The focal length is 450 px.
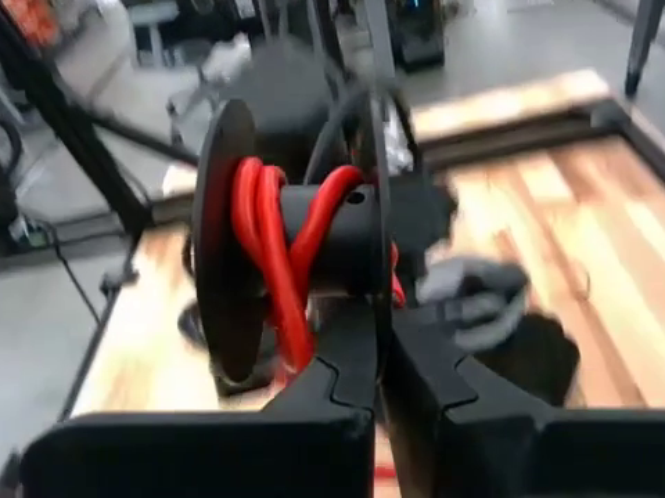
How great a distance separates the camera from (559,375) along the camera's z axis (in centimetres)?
37.8

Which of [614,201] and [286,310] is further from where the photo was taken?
[614,201]

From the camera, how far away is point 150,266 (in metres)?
0.670

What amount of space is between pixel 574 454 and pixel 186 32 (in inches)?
104.79

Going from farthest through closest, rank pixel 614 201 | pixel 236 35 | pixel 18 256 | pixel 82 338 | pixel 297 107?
pixel 236 35, pixel 82 338, pixel 18 256, pixel 614 201, pixel 297 107

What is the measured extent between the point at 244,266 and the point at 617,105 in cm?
69.6

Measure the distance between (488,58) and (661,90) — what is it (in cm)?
88.8

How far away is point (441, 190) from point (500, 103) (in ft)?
1.969

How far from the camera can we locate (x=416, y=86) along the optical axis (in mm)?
2493

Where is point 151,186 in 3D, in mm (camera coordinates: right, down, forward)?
(-325, -113, 800)

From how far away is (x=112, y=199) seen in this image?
67.8cm

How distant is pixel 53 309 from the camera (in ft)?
6.236

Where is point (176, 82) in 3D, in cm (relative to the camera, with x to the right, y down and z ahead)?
(-116.1, -124.3, 331.0)

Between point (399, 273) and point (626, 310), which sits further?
point (626, 310)

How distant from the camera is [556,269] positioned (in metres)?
0.494

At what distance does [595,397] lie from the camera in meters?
0.391

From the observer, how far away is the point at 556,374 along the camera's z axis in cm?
37.3
